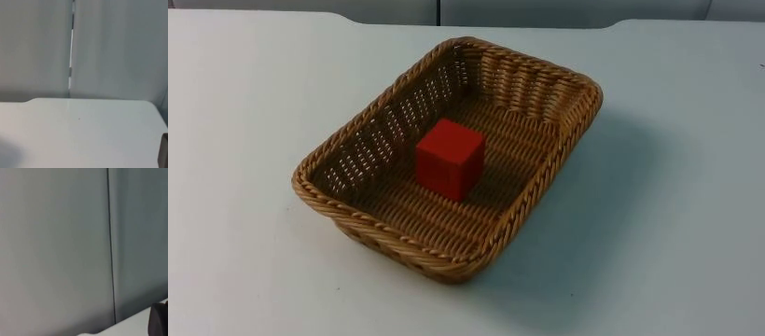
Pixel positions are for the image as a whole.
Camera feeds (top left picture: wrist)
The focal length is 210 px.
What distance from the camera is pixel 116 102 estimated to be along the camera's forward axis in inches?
34.66

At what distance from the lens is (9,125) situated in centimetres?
71.7

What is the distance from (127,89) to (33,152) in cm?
44.7

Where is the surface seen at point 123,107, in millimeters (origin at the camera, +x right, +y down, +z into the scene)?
(160, 96, 857)

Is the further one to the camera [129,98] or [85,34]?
[129,98]

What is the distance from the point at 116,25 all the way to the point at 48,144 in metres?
0.447

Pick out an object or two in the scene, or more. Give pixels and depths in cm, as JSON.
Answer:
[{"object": "white worktop", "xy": [88, 133], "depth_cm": 72.4}, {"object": "grey partition wall", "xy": [122, 49], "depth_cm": 77.2}]

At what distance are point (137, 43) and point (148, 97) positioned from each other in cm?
26.5

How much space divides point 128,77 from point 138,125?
193mm

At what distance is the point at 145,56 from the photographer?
79.4 cm

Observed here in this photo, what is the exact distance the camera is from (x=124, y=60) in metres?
0.799

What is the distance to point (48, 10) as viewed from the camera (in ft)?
2.231

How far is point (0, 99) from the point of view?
34.63 inches

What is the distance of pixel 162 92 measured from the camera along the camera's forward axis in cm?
89.3

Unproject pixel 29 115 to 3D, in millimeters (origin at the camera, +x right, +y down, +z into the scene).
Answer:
(-192, 112, 762)

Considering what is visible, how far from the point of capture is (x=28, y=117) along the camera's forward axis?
75.6cm

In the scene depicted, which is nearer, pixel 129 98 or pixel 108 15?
pixel 108 15
